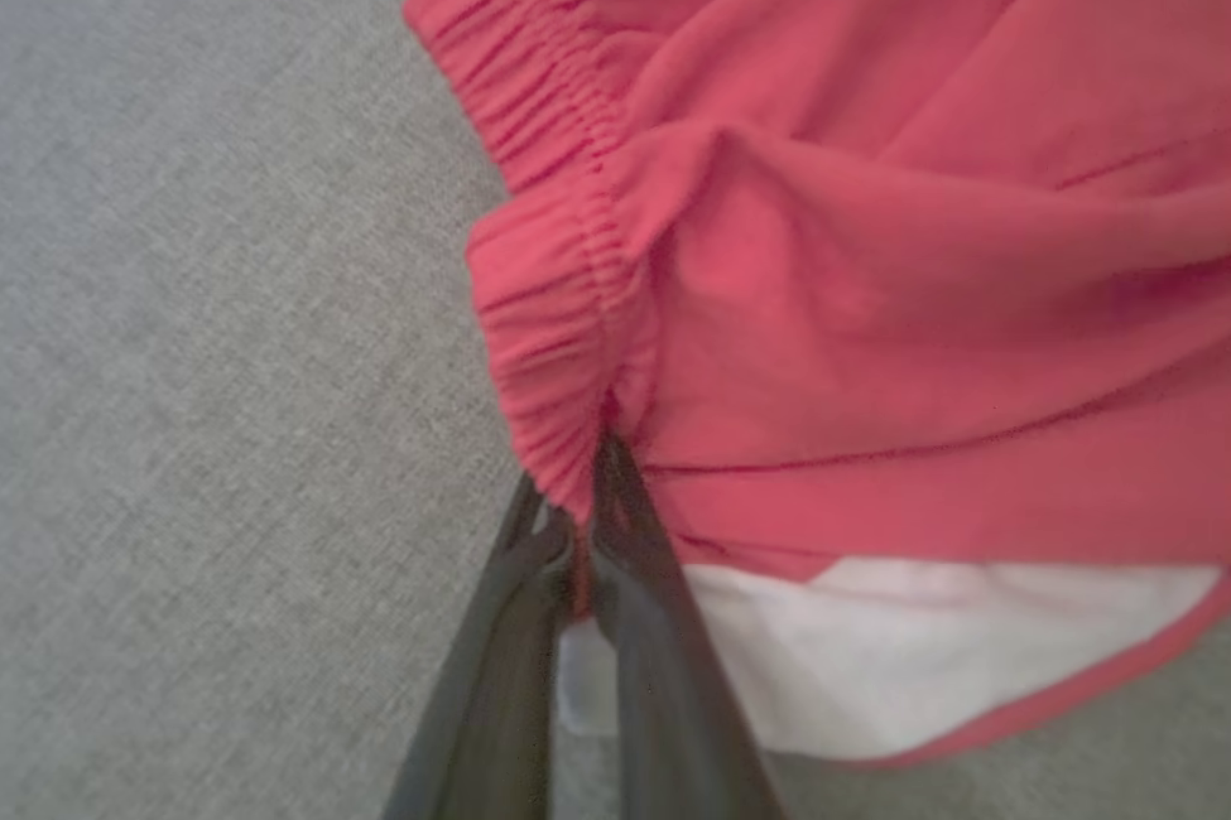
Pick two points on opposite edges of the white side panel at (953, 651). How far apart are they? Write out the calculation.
True size ~ 2.3 cm
Opposite edges: (953, 564), (953, 728)
Size in pixels = 728 - 564 = 164 px
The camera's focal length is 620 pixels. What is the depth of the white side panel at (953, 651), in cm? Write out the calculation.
Depth = focal length * true size / size in pixels = 620 * 2.3 / 164 = 8.7 cm
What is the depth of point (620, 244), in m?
0.078
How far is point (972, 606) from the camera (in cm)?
9.0
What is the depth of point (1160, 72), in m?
0.087
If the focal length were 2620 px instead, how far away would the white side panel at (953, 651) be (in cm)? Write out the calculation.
Depth = focal length * true size / size in pixels = 2620 * 2.3 / 164 = 36.7 cm
